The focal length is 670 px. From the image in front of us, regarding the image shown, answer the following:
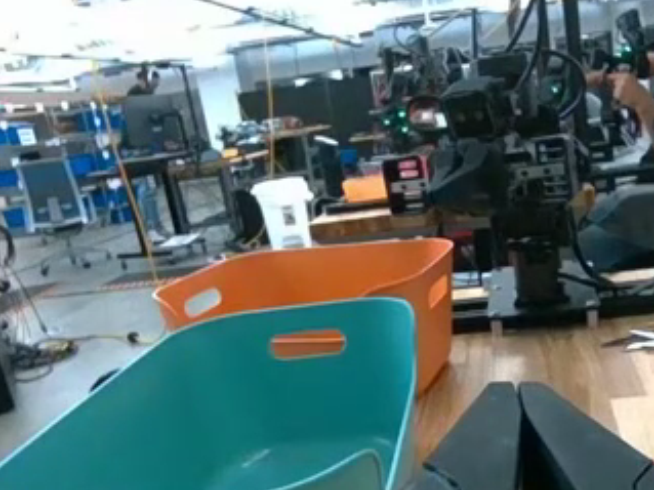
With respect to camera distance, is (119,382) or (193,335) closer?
(119,382)

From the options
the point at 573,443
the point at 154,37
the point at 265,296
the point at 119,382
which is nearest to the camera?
the point at 573,443

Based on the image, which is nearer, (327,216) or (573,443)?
(573,443)

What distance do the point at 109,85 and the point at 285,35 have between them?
1.46m

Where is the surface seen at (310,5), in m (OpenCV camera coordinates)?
(-0.091, -1.778, 5.206)

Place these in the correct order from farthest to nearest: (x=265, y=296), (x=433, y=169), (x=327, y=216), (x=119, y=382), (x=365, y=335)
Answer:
(x=327, y=216) → (x=265, y=296) → (x=433, y=169) → (x=365, y=335) → (x=119, y=382)

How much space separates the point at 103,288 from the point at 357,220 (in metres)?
4.05

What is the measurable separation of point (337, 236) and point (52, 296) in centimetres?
421.1

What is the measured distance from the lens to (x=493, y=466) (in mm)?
70

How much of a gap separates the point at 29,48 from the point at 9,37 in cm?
14.2

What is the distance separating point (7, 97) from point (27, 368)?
8.667ft

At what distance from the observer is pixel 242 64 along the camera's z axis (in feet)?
18.00

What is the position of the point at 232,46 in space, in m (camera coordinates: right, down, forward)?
(-0.681, -1.511, 5.448)

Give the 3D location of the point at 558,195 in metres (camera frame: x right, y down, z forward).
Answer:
(0.204, -0.044, 0.565)

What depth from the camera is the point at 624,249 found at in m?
1.86

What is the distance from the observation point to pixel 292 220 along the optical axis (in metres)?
5.47

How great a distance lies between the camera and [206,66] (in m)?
5.55

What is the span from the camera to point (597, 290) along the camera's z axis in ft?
2.43

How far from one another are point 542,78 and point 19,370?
3974 mm

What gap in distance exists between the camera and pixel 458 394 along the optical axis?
1.941ft

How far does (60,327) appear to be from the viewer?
14.949 ft

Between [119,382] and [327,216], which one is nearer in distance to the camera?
[119,382]

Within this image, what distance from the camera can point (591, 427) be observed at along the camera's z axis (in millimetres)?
79
